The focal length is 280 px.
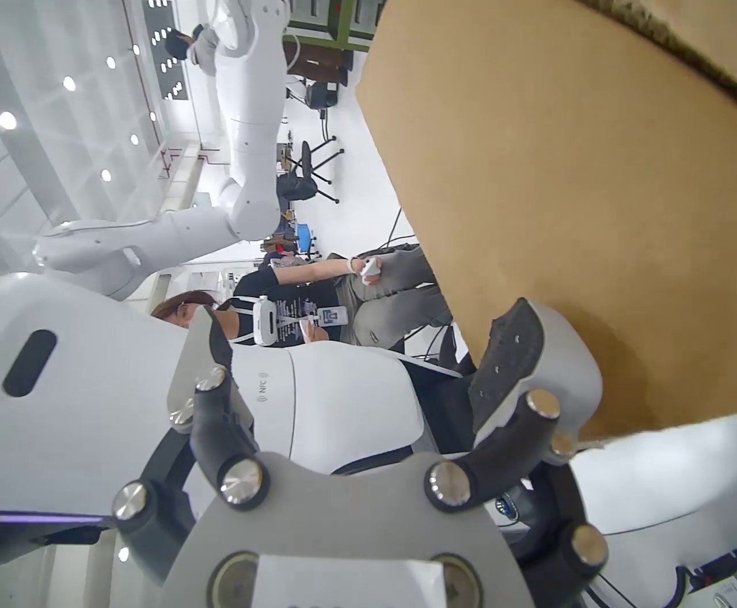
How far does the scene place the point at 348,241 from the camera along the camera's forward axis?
300.8cm

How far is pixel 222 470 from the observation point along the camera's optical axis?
2.46 inches

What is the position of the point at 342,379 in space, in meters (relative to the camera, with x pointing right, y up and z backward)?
(-0.022, -0.111, -0.375)

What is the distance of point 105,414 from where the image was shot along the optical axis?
253 mm

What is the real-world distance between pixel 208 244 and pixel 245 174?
0.500 ft

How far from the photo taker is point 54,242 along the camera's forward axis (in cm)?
36.8

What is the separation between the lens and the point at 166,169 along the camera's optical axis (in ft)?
17.397

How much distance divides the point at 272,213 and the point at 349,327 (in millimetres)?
618

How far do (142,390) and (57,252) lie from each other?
27.4cm

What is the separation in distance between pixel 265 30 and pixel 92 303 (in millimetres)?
417

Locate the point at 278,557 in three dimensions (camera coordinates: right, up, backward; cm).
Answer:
(-1.4, -4.6, -4.7)

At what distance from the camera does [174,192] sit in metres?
5.249

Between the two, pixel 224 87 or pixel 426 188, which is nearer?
pixel 426 188

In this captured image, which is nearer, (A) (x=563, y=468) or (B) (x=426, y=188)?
(A) (x=563, y=468)

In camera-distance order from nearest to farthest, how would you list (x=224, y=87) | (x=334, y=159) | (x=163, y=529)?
(x=163, y=529) < (x=224, y=87) < (x=334, y=159)

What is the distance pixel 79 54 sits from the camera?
3.374 meters

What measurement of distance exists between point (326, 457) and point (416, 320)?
0.602 metres

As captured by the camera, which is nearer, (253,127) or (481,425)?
(481,425)

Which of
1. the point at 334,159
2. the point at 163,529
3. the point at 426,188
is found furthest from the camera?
the point at 334,159

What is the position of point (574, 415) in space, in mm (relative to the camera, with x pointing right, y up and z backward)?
(59, -32, -71)

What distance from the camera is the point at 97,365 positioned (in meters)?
0.267

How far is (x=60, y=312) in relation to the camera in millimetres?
273

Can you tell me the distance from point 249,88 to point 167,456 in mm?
496
